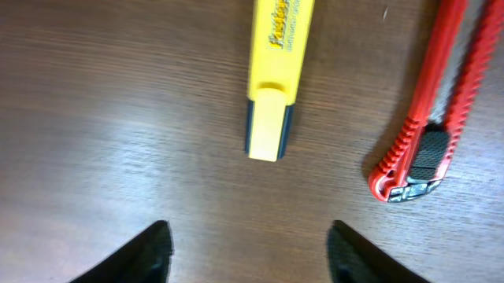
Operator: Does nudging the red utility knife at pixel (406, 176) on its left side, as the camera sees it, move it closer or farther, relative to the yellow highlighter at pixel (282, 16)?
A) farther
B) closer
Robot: A
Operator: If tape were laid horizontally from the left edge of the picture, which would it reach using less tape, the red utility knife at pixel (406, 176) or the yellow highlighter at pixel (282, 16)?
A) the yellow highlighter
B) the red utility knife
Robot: A
